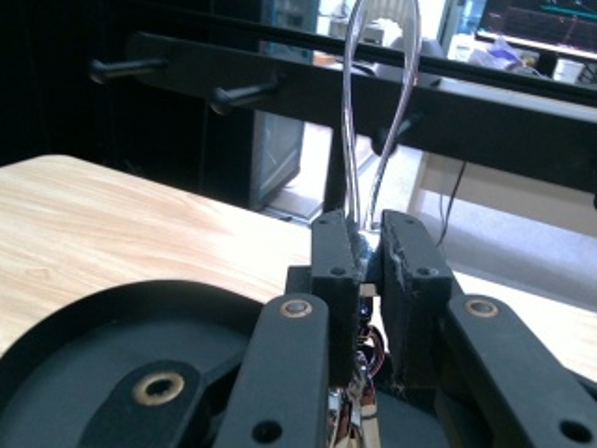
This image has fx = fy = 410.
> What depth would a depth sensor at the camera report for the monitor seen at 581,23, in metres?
1.60
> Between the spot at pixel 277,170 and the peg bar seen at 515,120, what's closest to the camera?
peg bar seen at 515,120
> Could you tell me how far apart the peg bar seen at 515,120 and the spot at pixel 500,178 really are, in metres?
1.31
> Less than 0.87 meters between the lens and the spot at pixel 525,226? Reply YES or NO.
NO
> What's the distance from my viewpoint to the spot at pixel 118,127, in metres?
1.41
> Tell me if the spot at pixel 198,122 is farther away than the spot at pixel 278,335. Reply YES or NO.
YES
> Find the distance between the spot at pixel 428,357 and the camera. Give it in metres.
0.08
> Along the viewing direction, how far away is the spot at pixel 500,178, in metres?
1.31
